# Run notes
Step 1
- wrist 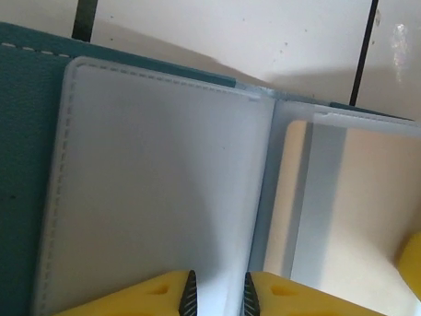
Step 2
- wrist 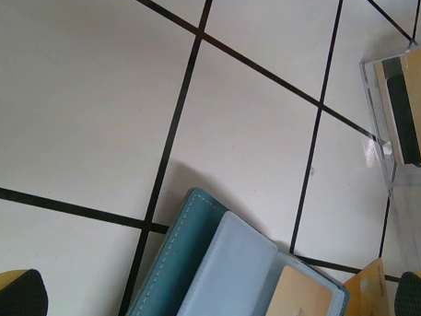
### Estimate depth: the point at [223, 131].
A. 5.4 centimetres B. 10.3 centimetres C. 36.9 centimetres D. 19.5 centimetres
D.

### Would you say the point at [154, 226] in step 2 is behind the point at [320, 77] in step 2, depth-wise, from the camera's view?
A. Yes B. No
B.

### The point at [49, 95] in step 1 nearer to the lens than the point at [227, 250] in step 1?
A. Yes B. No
A.

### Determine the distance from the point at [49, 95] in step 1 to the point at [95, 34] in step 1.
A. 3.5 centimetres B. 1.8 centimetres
B.

